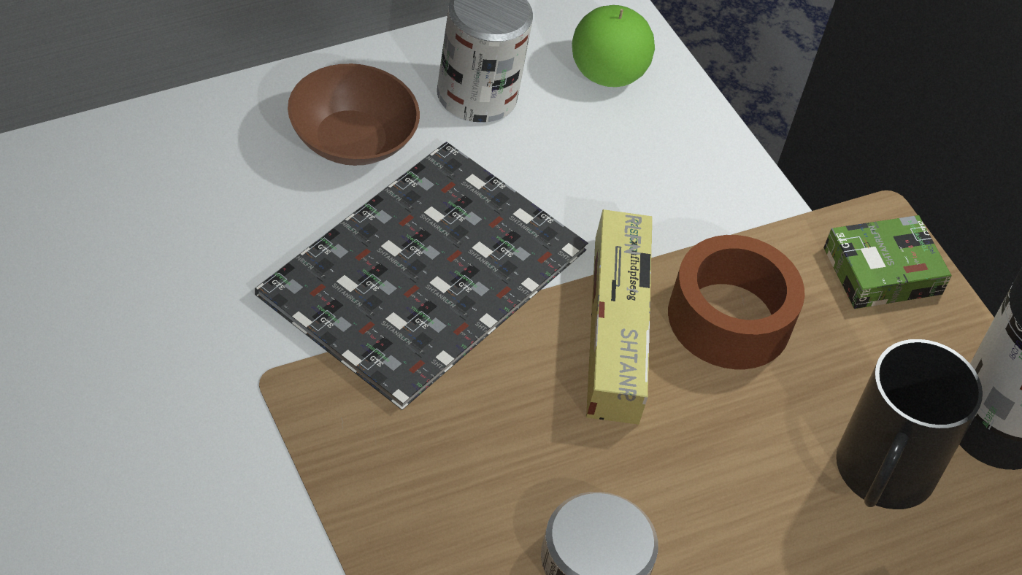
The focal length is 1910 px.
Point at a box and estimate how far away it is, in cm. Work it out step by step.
Location: (620, 318)
Endpoints: (591, 315), (648, 318)
Apparent span = √((648 - 591)² + (318 - 315)²) = 57 px
True span ≈ 4.7 cm
Depth = focal length × true span / apparent span = 1910 × 4.7 / 57 = 157.5 cm
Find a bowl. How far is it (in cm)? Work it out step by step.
Location: (353, 113)
Endpoints: (288, 114), (419, 114)
Apparent span = 419 - 288 = 131 px
True span ≈ 11.4 cm
Depth = focal length × true span / apparent span = 1910 × 11.4 / 131 = 166.2 cm
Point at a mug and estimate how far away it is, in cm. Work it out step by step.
Location: (901, 444)
Endpoints: (864, 499), (948, 347)
Apparent span = √((948 - 864)² + (499 - 347)²) = 174 px
True span ≈ 13.7 cm
Depth = focal length × true span / apparent span = 1910 × 13.7 / 174 = 150.4 cm
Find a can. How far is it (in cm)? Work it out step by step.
Location: (483, 58)
Endpoints: (441, 53), (523, 64)
Apparent span = √((523 - 441)² + (64 - 53)²) = 83 px
True span ≈ 7.2 cm
Depth = focal length × true span / apparent span = 1910 × 7.2 / 83 = 165.7 cm
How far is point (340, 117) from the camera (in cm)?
170.2
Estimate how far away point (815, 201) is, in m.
2.295
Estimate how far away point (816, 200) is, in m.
2.293
